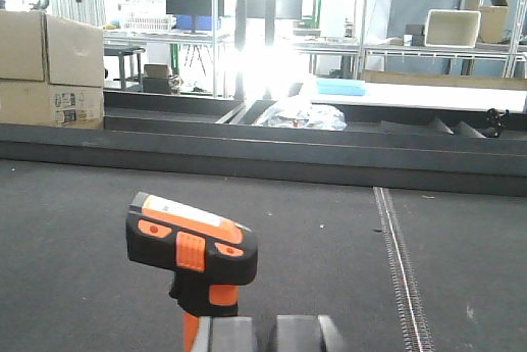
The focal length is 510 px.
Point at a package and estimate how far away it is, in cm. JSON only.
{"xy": [10, 66], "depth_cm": 102.7}
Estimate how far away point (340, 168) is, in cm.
98.4
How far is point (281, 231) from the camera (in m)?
0.79
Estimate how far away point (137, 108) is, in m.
2.00
